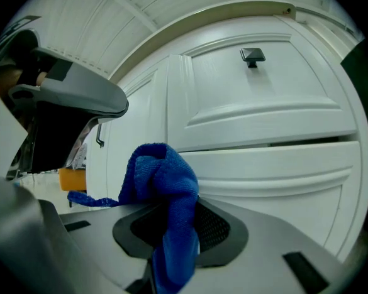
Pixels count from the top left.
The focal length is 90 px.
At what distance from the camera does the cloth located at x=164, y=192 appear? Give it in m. 0.082
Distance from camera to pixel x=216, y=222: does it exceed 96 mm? no
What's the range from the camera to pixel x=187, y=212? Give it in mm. 84
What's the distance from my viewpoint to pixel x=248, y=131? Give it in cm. 8.6
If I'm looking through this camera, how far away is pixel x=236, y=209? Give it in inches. 2.4
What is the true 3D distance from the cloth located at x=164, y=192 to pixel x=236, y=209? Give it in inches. 2.5
